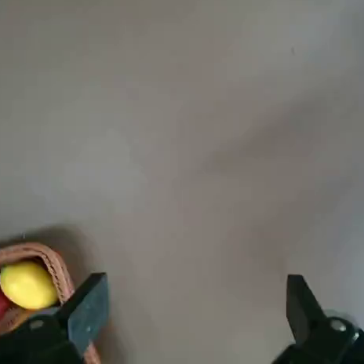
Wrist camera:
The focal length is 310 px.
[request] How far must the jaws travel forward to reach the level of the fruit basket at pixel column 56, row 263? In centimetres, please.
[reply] About 27 centimetres, forward only.
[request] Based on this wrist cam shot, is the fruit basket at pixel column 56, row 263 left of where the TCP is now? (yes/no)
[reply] Yes
